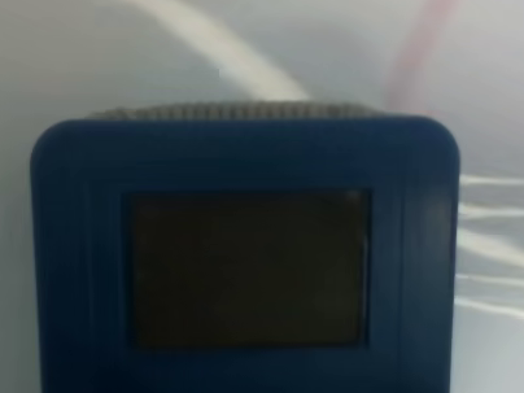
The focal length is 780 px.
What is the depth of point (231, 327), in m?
0.106
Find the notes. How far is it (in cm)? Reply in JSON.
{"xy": [426, 43], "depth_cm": 12.7}
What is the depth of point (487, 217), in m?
0.132
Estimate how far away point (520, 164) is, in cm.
13.1
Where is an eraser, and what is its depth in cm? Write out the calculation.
Position in the image: (245, 311)
Edge pixels: (42, 365), (449, 360)
Apparent size = sqrt((449 - 42)^2 + (365 - 360)^2) = 407 px
Actual size: about 5.6 cm
Depth = focal length * actual size / apparent size = 780 * 5.6 / 407 = 10.7 cm
